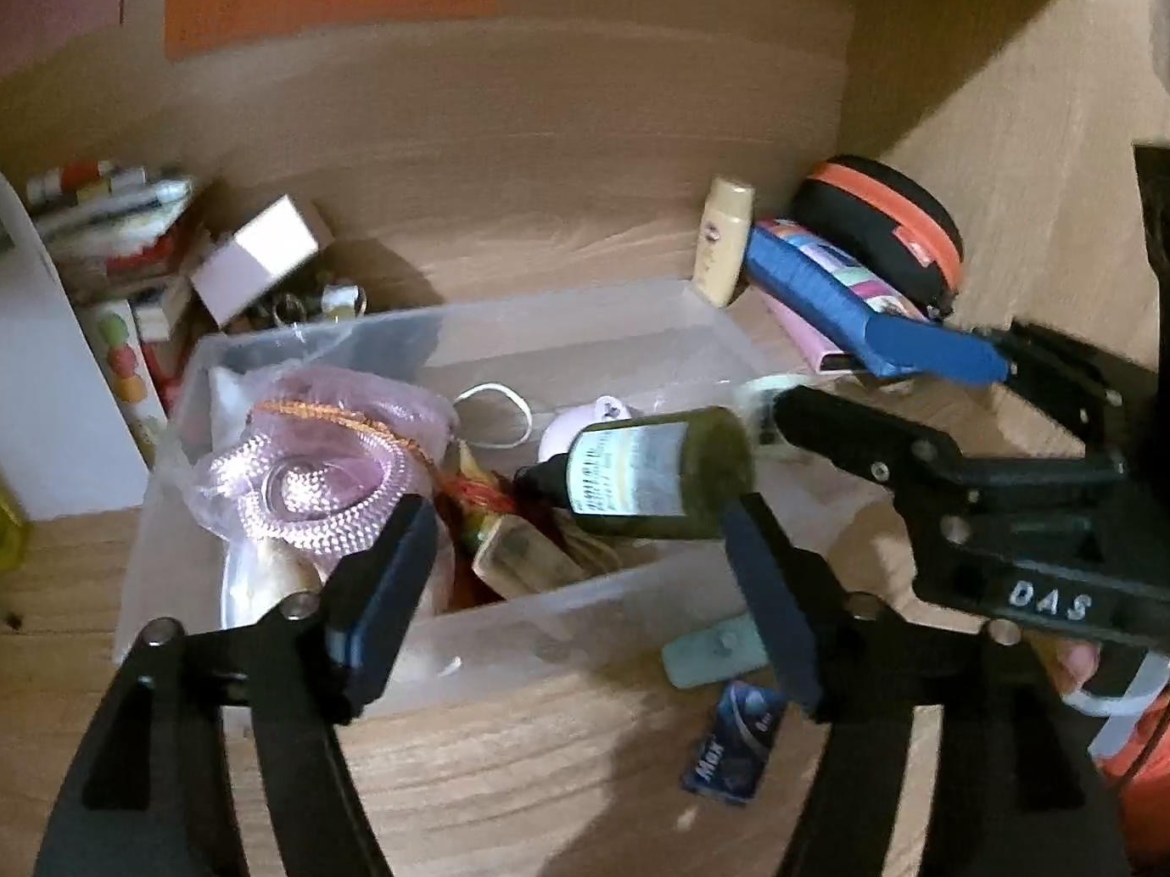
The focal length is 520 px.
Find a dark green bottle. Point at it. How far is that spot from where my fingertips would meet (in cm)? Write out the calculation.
Where the fingertips would meet: pixel (580, 503), depth ≈ 13.1 cm
Dark green bottle: pixel (652, 474), depth ≈ 14.8 cm
Forward = object depth - fingertip depth = 14.8 - 13.1 = 1.7 cm
Right of the fingertips ≈ 2.1 cm
Down from the fingertips ≈ -0.4 cm
Distance = √(forward² + right² + down²) = √(1.7² + 2.1² + (-0.4)²) = 2.7 cm
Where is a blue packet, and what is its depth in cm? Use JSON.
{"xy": [736, 754], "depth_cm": 14.1}
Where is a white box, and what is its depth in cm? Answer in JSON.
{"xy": [261, 256], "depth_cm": 22.3}
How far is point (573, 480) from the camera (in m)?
0.167
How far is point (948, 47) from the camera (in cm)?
26.5
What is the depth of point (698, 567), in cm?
14.0
